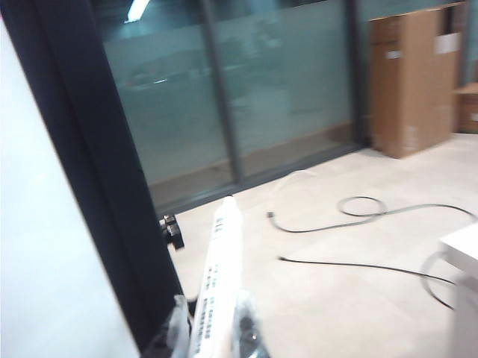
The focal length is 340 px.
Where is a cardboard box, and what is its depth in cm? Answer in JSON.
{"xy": [414, 78], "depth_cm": 230.2}
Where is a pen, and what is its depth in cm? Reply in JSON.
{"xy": [218, 275], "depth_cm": 11.7}
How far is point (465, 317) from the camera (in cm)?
36.4
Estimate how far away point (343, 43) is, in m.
2.437
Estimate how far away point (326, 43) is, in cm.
238.1
